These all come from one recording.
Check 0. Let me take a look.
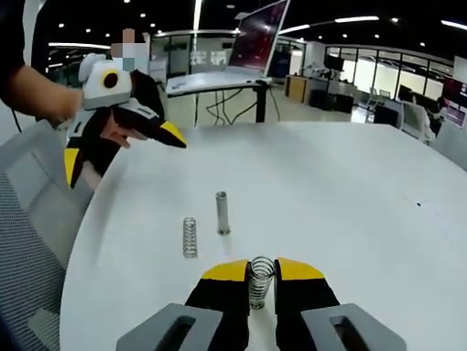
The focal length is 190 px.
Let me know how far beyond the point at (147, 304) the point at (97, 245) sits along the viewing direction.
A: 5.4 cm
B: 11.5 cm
A

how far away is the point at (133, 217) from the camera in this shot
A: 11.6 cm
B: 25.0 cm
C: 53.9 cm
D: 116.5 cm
B

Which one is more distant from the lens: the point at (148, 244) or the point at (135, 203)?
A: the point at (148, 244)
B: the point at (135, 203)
B

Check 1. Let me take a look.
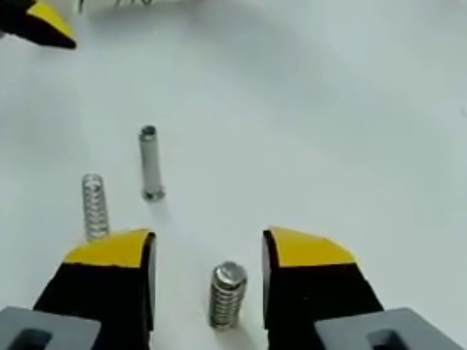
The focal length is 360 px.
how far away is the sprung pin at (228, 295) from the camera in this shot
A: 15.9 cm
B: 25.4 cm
A

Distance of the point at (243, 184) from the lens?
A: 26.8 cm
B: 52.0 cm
A

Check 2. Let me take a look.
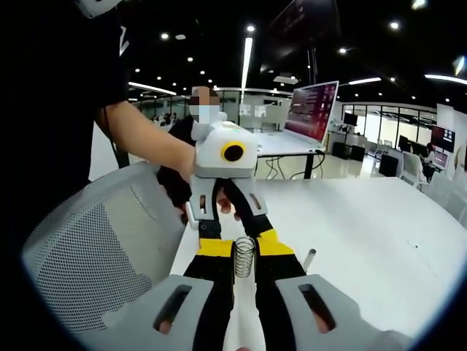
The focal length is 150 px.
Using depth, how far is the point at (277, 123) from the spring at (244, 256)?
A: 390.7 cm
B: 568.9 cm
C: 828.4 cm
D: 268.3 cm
B

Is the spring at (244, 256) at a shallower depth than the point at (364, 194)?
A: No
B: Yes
B

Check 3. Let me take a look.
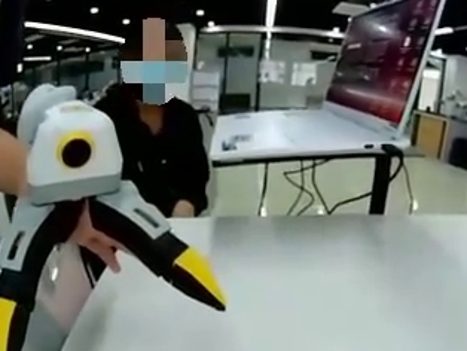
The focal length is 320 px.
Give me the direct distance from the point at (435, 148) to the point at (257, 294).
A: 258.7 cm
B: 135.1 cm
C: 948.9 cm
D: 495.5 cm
D

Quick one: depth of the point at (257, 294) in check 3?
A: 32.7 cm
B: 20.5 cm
A

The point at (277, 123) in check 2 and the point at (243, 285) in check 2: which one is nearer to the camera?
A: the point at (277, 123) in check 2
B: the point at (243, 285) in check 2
B

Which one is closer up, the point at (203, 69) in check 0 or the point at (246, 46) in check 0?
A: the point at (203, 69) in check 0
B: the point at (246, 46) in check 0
B

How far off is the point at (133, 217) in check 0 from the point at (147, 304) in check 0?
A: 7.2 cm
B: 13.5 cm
B

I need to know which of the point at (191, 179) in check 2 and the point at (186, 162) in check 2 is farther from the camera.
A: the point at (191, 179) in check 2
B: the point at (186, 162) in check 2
B

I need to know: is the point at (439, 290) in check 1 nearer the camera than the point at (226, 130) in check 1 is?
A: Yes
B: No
A

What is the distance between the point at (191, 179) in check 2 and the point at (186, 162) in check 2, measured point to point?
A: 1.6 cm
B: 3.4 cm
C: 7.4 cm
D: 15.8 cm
C

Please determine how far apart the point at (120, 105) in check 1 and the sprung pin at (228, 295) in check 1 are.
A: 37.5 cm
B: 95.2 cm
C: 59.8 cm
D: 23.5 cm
D

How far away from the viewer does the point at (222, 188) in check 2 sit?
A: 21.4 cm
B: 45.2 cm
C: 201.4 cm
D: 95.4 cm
A

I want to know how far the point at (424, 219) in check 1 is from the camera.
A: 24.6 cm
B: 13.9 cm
A

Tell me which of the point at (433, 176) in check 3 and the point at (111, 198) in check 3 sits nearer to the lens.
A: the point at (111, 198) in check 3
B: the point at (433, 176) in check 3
A

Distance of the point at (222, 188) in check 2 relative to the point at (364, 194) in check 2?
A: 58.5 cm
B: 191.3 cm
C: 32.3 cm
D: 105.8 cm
A

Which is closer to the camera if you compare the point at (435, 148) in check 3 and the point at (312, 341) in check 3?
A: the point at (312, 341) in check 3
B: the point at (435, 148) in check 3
A

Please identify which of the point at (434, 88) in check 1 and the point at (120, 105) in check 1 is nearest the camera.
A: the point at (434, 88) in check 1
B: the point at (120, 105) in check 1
B

